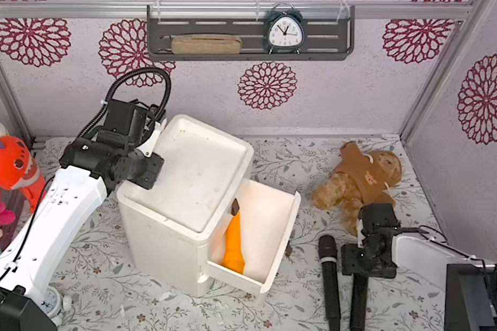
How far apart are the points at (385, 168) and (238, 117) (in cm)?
44.6
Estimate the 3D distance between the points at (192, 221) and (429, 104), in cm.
83.7
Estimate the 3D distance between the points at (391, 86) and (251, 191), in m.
0.56
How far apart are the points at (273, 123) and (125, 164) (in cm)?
76.5
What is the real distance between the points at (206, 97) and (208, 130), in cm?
32.1
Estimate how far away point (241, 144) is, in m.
0.88
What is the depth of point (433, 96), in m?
1.13
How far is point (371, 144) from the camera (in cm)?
123.3
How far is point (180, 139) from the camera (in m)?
0.91
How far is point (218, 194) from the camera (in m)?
0.80
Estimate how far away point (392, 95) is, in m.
1.17
